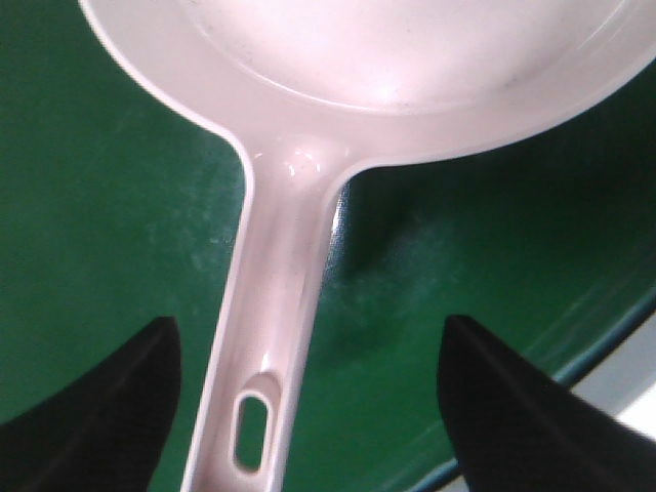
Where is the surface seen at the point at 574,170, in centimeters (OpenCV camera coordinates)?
(9.9, -2.0, 19.4)

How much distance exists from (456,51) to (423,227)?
0.071 meters

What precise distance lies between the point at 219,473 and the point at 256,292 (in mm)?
60

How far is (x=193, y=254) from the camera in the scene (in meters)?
0.255

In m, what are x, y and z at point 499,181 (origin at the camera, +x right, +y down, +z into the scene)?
(0.074, -0.016, 0.203)

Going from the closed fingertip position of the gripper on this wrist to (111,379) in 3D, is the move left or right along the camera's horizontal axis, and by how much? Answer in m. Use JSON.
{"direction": "left", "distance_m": 0.035}

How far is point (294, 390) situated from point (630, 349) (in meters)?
0.130

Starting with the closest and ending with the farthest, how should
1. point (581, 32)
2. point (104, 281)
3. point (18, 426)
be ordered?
1. point (18, 426)
2. point (581, 32)
3. point (104, 281)

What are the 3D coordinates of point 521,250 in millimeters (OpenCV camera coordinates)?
(84, 11, 206)

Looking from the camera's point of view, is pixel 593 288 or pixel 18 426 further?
pixel 593 288

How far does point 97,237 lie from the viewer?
0.888ft

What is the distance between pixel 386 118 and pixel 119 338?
0.630 feet

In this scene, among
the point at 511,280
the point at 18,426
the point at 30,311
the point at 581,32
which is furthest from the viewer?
the point at 30,311

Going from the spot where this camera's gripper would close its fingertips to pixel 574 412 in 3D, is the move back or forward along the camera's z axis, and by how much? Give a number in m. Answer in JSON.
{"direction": "back", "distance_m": 0.042}

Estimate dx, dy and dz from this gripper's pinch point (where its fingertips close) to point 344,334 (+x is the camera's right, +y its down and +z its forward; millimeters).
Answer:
(14, 23, 118)

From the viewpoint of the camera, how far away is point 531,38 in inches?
7.39

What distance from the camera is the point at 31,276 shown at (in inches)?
11.45

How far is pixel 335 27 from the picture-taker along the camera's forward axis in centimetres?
20.8

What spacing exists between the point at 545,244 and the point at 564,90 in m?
0.070

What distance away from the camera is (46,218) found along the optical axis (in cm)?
27.8

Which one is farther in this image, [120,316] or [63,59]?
[120,316]

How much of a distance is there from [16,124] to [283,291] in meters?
0.200

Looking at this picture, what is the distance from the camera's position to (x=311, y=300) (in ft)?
0.504

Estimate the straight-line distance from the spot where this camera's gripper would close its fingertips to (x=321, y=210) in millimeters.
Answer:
47

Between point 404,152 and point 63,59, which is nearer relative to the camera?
point 404,152

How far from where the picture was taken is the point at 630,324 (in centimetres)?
19.7

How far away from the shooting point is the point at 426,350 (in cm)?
22.9
